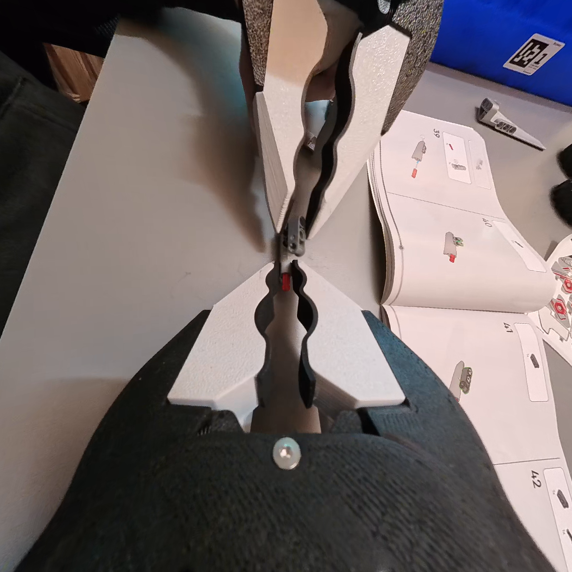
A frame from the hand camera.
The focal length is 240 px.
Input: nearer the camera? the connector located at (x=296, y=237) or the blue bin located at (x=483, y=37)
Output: the connector
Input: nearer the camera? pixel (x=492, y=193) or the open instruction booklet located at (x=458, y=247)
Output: the open instruction booklet located at (x=458, y=247)
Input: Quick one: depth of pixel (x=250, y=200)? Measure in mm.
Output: Pixel (x=250, y=200) sits about 166 mm away.
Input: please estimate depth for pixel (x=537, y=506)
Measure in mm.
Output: About 148 mm.
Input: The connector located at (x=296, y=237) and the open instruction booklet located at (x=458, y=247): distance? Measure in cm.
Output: Just about 12.1 cm.
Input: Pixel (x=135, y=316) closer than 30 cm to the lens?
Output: yes
